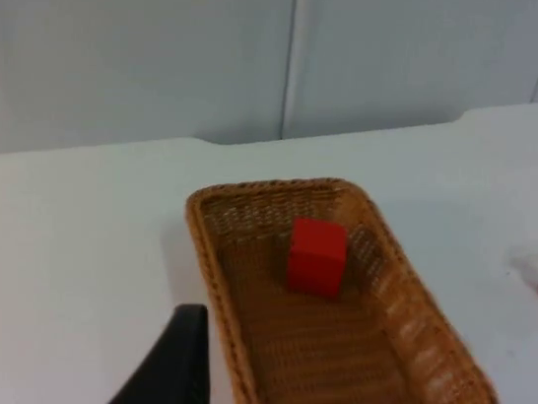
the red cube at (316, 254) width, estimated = 0.05 m
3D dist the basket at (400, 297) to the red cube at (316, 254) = 0.08 m
